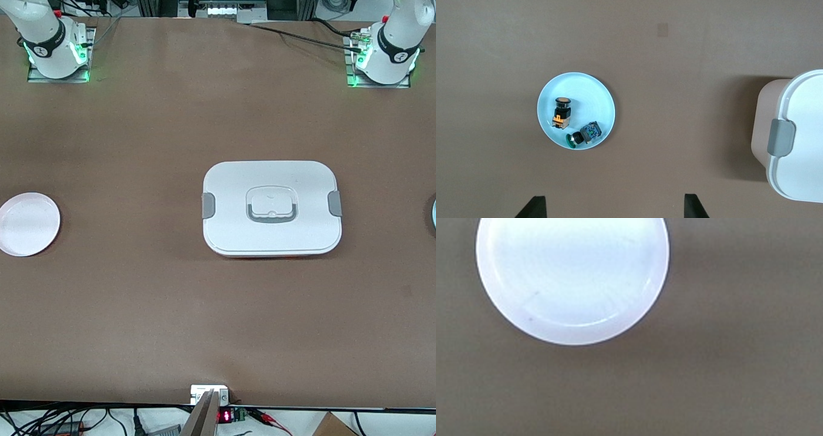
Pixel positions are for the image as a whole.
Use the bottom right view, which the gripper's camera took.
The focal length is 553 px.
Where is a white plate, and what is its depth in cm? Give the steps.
Position in the image: (573, 247)
Endpoints: (476, 249), (668, 249)
Size in the image = 668 - 476 = 192 px
Real size ≈ 18.5 cm
Depth = focal length · real size / size in the image = 553 · 18.5 / 192 = 53.3 cm
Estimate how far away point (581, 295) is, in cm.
55.2
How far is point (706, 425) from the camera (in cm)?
57.4
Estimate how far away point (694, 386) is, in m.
0.567
